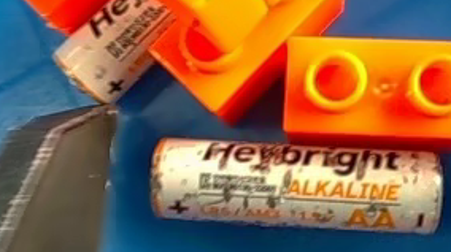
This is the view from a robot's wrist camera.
If x-coordinates increased from the right edge toward the left edge, would the single orange brick @ 388,92 have a lower x-coordinate than the grey-silver cylindrical battery @ 299,187?
Answer: yes
If a pan meant to centre the grey-silver cylindrical battery @ 299,187 went the right way but far too far, which edge of the view would the grey-silver cylindrical battery @ 299,187 drift toward, left or right?
Answer: left
If the photo is cropped starting at the lower edge, would the grey-silver cylindrical battery @ 299,187 be removed before the single orange brick @ 388,92?
Answer: yes
Moving the single orange brick @ 388,92 which way, left or right, would make it less off-centre in the picture?
Answer: left
If fog creeps into the image from the bottom edge, which of the single orange brick @ 388,92 or the grey-silver cylindrical battery @ 299,187 is swallowed first?
Answer: the grey-silver cylindrical battery
